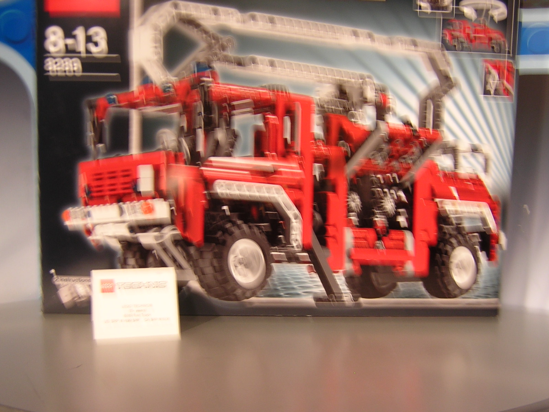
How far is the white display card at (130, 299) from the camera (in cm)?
60.2
